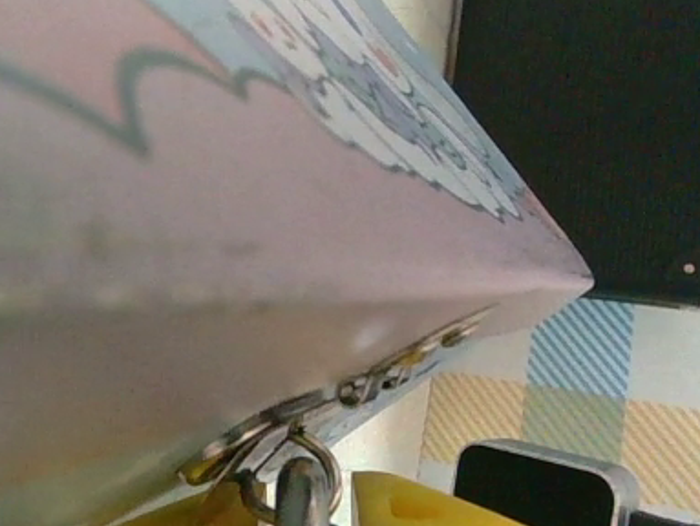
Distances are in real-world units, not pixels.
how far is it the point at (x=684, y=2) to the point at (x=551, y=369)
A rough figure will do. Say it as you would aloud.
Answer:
thirty-four centimetres
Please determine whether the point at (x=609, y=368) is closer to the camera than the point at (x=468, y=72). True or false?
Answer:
false
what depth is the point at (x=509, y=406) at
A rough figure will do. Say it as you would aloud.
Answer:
seventy centimetres
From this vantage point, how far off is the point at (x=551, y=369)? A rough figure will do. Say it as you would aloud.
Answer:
sixty-nine centimetres
